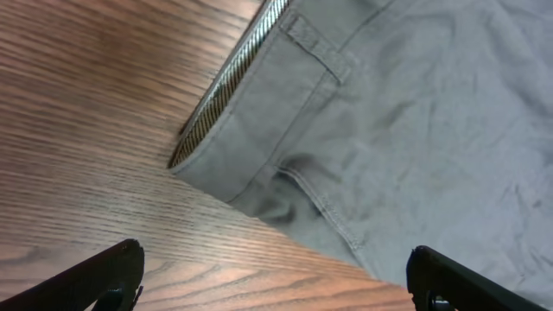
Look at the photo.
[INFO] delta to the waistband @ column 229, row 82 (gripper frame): 2.5 centimetres left, 4.2 centimetres up, 8.2 centimetres forward.
